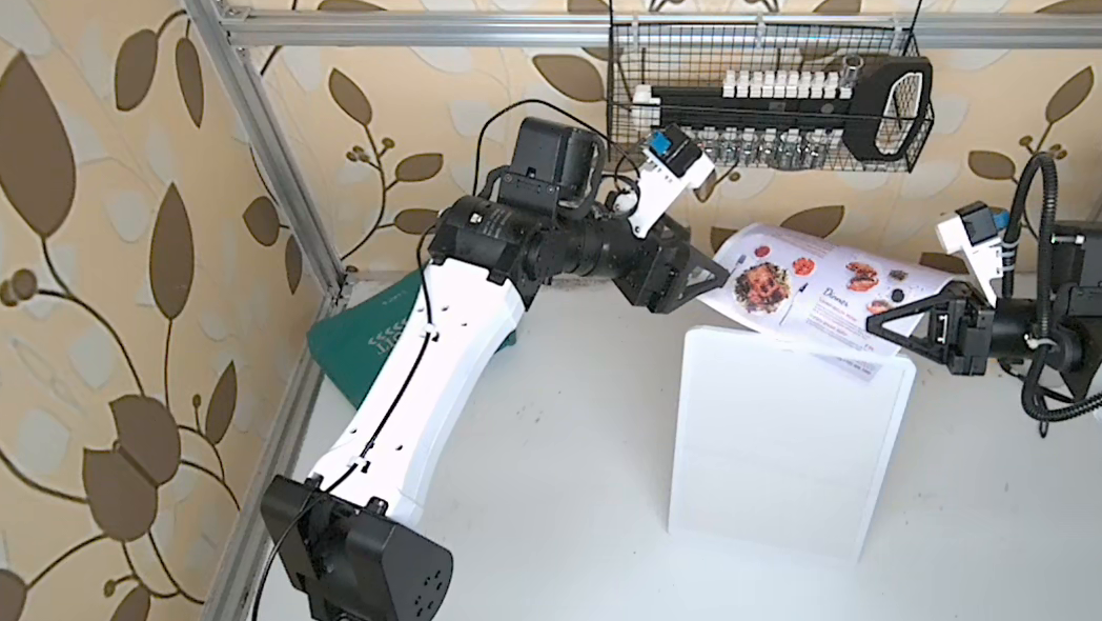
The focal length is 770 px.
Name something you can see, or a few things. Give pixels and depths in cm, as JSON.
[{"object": "white narrow menu rack", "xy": [749, 416], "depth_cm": 78.1}]
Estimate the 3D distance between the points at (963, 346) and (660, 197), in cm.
30.2
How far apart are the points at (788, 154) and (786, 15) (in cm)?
18.3
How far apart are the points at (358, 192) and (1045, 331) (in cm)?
93.9
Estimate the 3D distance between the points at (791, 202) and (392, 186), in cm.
59.0
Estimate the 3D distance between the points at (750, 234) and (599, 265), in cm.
21.5
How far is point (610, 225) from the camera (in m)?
0.657
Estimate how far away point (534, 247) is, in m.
0.556
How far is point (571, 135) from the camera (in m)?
0.601
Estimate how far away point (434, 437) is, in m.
0.497
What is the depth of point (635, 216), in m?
0.670
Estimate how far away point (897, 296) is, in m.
0.733
